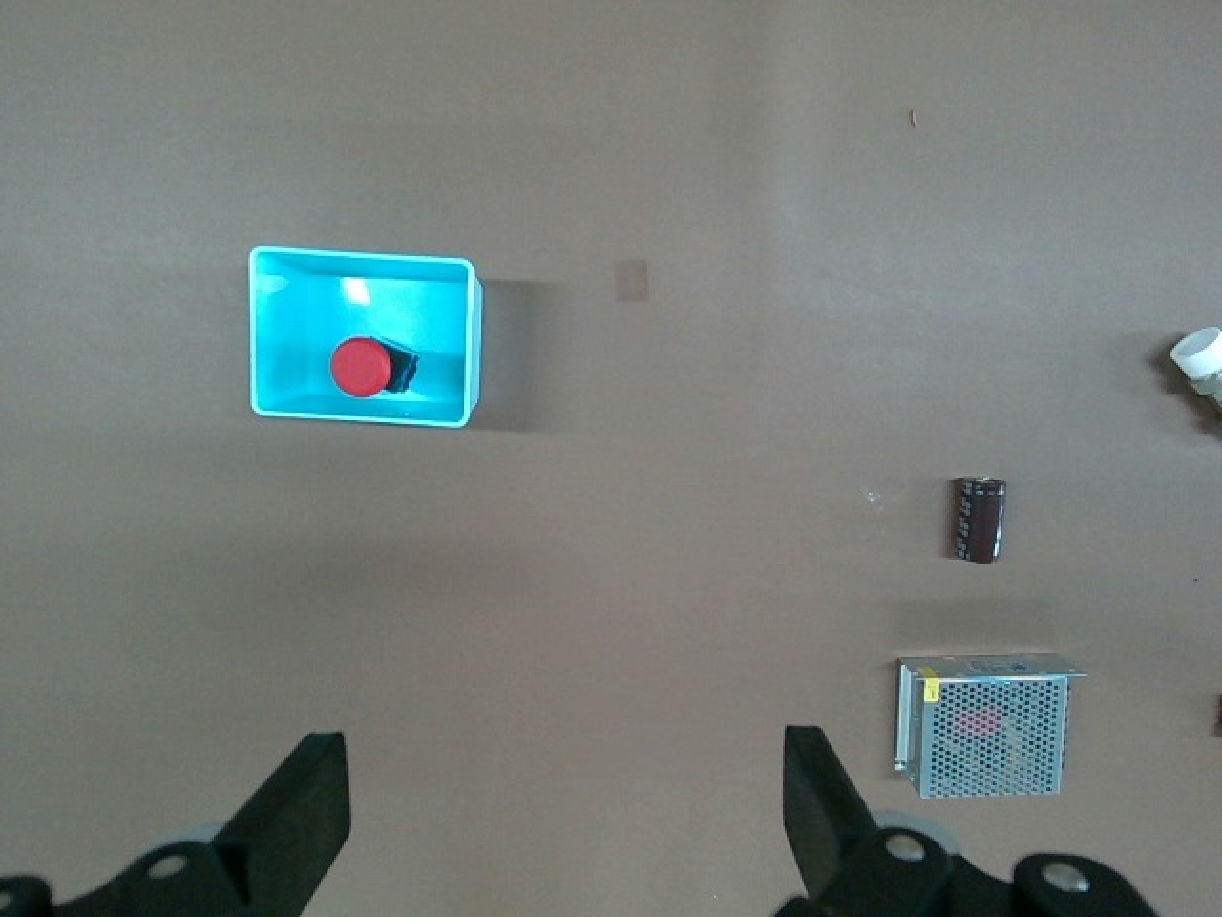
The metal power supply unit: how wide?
12.3 cm
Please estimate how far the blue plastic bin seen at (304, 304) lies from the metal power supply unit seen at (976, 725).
59.1 cm
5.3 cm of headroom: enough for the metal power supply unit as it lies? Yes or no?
yes
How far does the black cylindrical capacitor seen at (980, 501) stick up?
2.7 cm
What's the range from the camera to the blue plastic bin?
53.6 cm
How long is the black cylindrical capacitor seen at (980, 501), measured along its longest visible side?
6.3 cm
